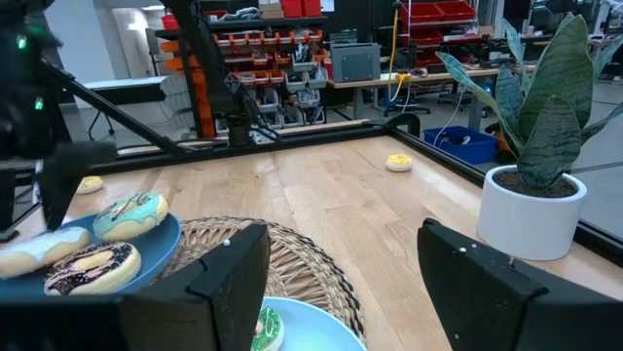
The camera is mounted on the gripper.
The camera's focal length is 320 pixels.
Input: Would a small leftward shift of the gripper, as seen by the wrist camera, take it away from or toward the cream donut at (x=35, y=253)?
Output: Toward
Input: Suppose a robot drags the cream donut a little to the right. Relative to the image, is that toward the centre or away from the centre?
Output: Toward the centre
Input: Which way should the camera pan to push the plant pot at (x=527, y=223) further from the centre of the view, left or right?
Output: Left
